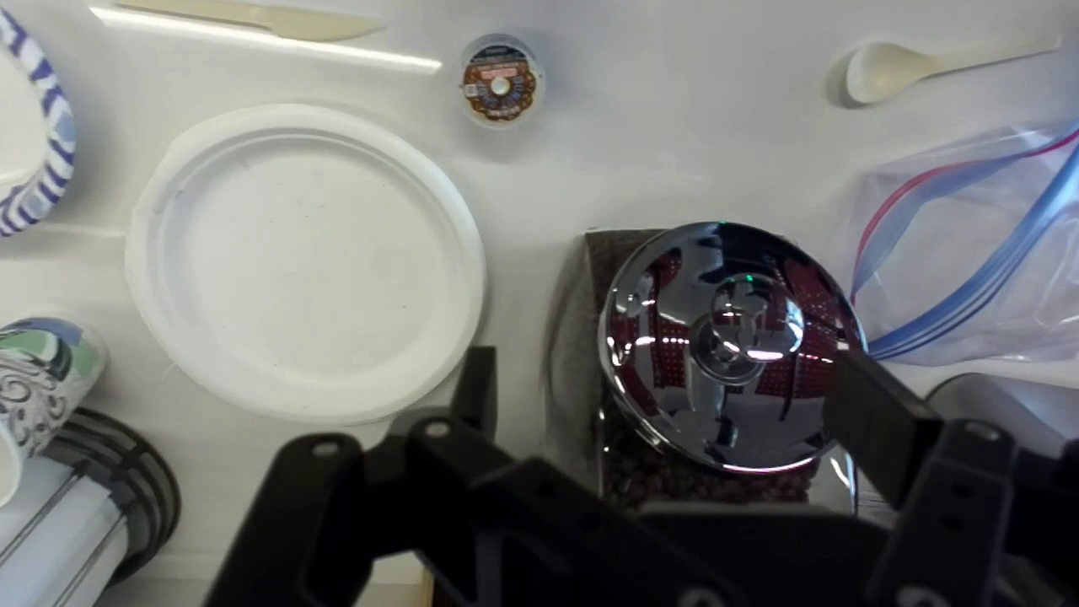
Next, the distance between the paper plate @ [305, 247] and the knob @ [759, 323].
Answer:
Approximately 11.4 in
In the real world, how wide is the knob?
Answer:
Approximately 1.7 in
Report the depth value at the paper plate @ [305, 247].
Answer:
Approximately 16.2 in
